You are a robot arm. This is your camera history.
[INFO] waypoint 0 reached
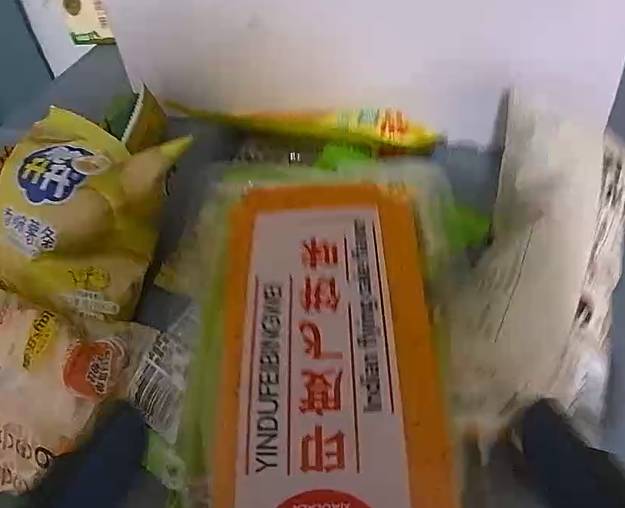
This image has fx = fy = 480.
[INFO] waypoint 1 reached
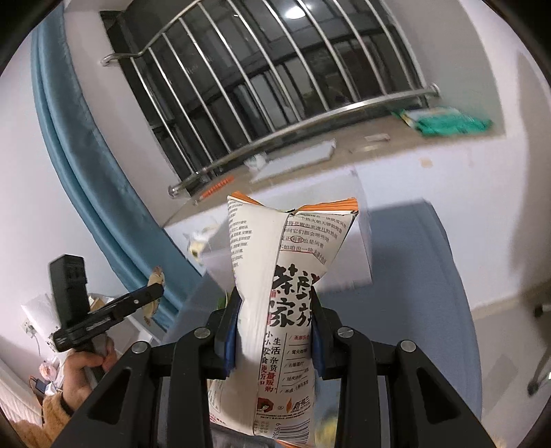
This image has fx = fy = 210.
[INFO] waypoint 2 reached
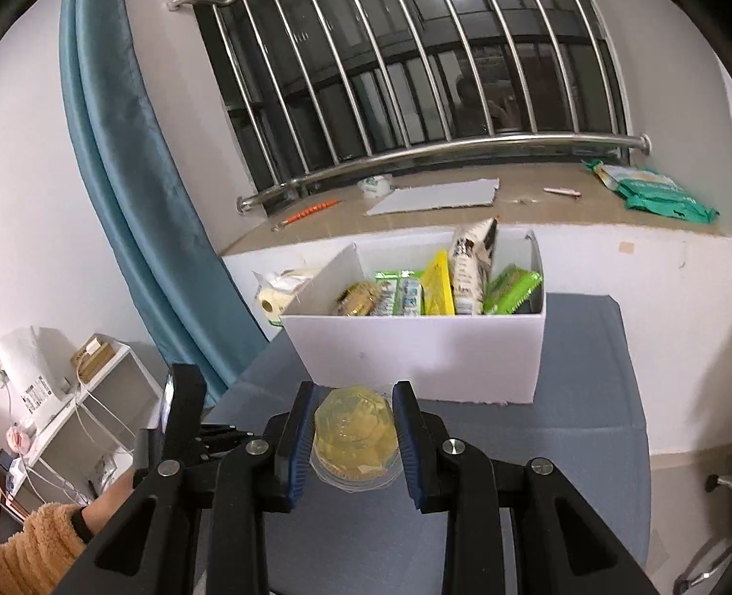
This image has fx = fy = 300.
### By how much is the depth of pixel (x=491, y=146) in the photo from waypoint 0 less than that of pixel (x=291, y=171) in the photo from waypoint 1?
0.322 metres.

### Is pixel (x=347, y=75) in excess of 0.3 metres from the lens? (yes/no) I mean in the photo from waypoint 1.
Yes.

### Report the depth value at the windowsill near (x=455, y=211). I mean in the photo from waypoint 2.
Around 0.489 metres.

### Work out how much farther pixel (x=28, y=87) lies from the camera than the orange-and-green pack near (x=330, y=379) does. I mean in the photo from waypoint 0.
Around 0.487 metres.

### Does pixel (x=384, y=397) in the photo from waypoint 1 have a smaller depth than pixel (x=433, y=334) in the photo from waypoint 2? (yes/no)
Yes.

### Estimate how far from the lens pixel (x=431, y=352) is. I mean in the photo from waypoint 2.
Around 0.278 metres.

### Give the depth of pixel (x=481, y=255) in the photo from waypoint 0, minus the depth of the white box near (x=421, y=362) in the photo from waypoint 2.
-0.137 metres.

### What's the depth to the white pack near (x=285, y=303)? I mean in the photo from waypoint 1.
Around 0.086 metres.

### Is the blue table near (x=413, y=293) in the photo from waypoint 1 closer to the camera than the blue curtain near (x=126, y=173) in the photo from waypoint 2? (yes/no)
Yes.

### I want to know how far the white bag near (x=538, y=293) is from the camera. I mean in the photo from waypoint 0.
Around 0.123 metres.

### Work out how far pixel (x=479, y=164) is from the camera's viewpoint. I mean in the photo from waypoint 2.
Around 0.820 metres.

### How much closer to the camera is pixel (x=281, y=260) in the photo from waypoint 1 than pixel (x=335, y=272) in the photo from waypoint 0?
0.026 metres.

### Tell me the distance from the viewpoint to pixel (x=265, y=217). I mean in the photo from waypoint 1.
Around 0.108 metres.

